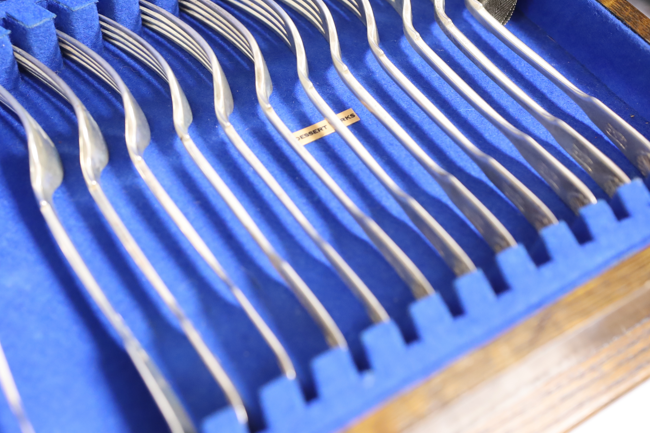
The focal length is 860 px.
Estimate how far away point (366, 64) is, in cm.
34.4
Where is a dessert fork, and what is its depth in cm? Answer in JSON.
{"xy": [401, 4], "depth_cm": 35.4}
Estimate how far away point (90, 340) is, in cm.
27.3
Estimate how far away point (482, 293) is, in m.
0.266
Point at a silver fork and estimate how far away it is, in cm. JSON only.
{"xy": [115, 223], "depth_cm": 28.0}
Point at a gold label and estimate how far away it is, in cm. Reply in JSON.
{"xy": [324, 127], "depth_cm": 32.2}
